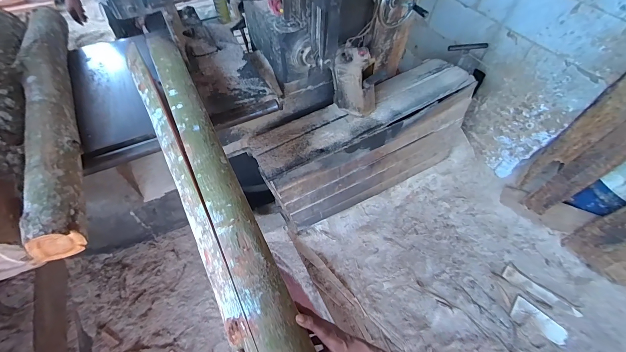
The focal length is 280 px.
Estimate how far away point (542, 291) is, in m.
1.429
